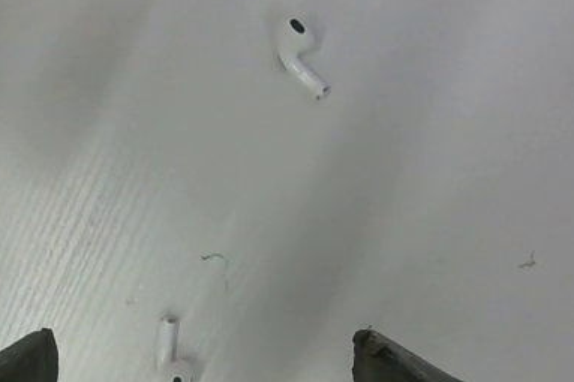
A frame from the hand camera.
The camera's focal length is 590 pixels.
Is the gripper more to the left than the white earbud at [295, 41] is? yep
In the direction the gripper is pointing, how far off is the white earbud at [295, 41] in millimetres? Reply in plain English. The white earbud at [295, 41] is 132 mm ahead.
